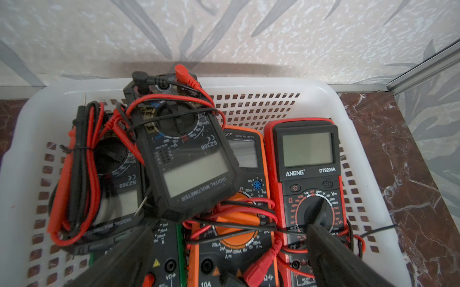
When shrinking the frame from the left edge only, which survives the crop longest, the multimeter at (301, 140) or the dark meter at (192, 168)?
the multimeter

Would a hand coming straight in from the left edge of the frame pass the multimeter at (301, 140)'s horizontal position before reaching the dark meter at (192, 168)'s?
no

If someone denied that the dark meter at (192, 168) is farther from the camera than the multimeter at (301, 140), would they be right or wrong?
right

